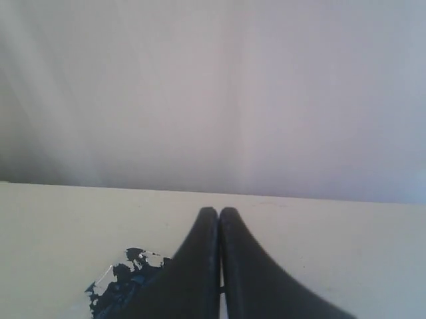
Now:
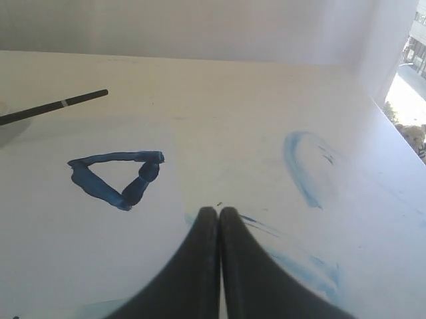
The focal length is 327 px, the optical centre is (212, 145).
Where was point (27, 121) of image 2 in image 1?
hidden
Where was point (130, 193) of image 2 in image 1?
out of view
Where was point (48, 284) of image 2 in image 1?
out of view
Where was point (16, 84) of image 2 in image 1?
hidden
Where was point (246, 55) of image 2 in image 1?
[387, 189]
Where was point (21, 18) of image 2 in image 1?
[194, 165]
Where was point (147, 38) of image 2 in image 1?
[290, 176]
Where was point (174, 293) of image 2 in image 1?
on the gripper
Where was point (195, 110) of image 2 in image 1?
[344, 278]
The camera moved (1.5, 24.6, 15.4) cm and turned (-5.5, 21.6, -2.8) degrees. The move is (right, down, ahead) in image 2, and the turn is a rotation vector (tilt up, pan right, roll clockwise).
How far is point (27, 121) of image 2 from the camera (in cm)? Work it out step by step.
Same point in image 1: hidden, so can't triangulate
Depth by eye ≈ 47.4 cm
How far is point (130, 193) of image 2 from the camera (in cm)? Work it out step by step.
Same point in image 1: out of view, so can't triangulate
Depth by eye ≈ 36.3 cm
